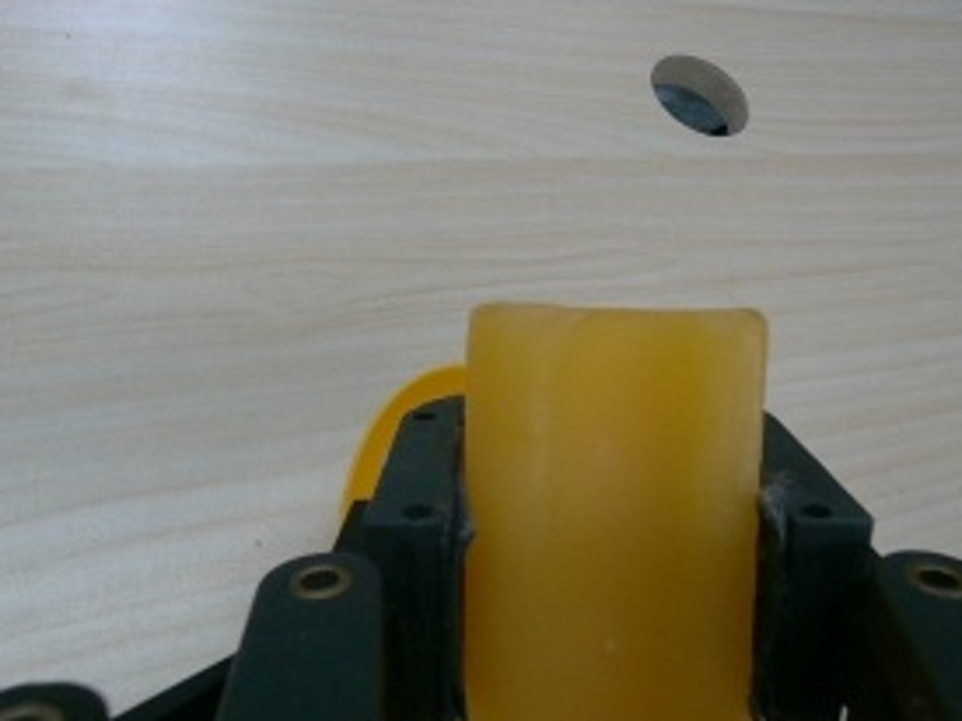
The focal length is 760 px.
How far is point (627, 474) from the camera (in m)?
0.074
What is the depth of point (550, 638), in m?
0.076
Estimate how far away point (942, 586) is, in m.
0.069
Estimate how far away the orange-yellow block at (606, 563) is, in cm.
7.8
